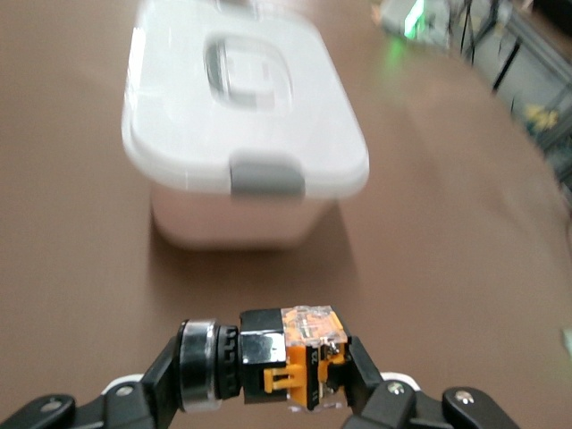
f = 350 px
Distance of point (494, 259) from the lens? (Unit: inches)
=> The depth is 21.5 in.
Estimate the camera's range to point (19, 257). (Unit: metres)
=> About 0.353 m.
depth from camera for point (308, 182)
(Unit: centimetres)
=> Roughly 31.4 cm from the viewpoint.
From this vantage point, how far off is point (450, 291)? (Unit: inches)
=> 19.0 in.
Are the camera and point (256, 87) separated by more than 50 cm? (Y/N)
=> N.
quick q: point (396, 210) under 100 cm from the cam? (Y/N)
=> Y.
